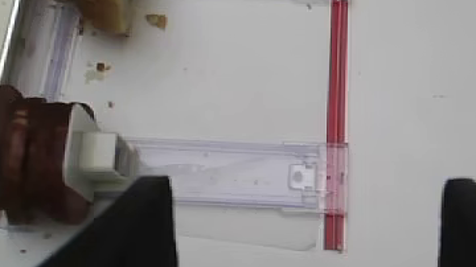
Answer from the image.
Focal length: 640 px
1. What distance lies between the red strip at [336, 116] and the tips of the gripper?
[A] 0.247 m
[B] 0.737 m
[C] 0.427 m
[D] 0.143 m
A
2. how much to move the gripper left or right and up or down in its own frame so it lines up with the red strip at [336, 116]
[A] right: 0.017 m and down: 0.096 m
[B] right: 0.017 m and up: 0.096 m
A
